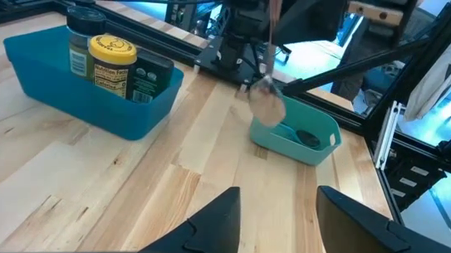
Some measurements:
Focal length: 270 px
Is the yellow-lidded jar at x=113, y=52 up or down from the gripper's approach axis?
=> It's up in the gripper's frame.
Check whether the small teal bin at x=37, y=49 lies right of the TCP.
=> No
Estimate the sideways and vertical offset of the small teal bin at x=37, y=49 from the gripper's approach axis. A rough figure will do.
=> Go 30 cm to the left and 6 cm up.
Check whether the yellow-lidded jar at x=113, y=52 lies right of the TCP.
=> No
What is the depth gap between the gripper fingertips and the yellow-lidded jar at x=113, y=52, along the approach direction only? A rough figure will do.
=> About 22 cm.
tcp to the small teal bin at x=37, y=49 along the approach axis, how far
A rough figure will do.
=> The small teal bin at x=37, y=49 is 28 cm ahead.
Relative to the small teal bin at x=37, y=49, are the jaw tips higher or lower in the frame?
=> In the frame, the jaw tips appear lower than the small teal bin at x=37, y=49.
